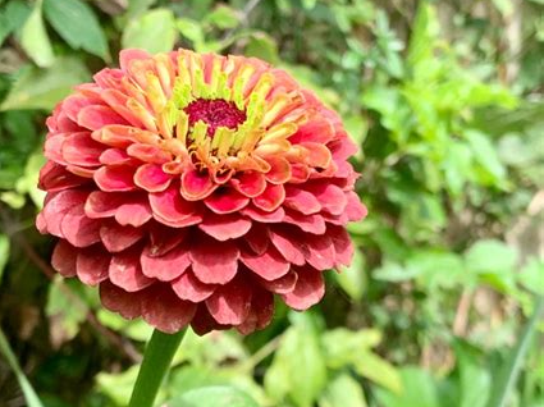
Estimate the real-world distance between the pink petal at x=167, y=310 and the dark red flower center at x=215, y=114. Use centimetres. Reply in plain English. I get 4.8 cm.
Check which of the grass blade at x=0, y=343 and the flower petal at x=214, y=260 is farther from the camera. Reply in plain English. The grass blade is the farther one.
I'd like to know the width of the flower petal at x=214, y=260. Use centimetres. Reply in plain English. Somewhere near 1.0 cm.
